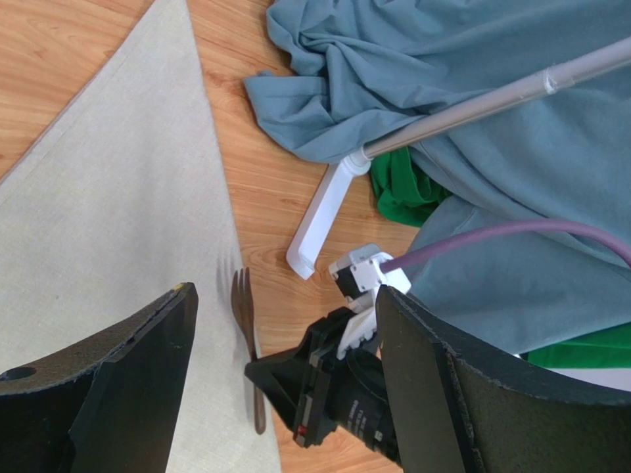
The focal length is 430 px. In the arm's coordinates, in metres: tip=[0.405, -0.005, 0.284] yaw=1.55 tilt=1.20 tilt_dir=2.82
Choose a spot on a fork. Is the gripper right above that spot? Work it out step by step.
Fork: pixel (242, 291)
Spot straight below the gripper: (95, 316)
Offset right in the image ≈ 0.144 m
Offset up in the image ≈ 0.031 m
Image right, in the arm's axes = (cos(yaw), sin(yaw)) = (cos(1.55), sin(1.55)) = (0.021, 1.000)
Image up, in the arm's axes = (-sin(yaw), cos(yaw)) = (-1.000, 0.021)
Move = offset right · image right + offset up · image up = 0.144 · (0.021, 1.000) + 0.031 · (-1.000, 0.021) = (-0.028, 0.145) m
New position = tip + move = (0.405, -0.005) + (-0.028, 0.145) = (0.377, 0.140) m
Distance to move = √((-0.028)² + 0.145²) = 0.148 m
Lined up (within 0.02 m)? 0.148 ≥ 0.02, so no
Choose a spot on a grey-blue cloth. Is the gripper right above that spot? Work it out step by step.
Grey-blue cloth: pixel (581, 158)
Spot straight below the gripper: (95, 316)
Offset right in the image ≈ 0.334 m
Offset up in the image ≈ 0.143 m
Image right, in the arm's axes = (cos(yaw), sin(yaw)) = (cos(1.55), sin(1.55)) = (0.021, 1.000)
Image up, in the arm's axes = (-sin(yaw), cos(yaw)) = (-1.000, 0.021)
Move = offset right · image right + offset up · image up = 0.334 · (0.021, 1.000) + 0.143 · (-1.000, 0.021) = (-0.136, 0.337) m
New position = tip + move = (0.405, -0.005) + (-0.136, 0.337) = (0.269, 0.332) m
Distance to move = √((-0.136)² + 0.337²) = 0.363 m
Lined up (within 0.02 m)? 0.363 ≥ 0.02, so no
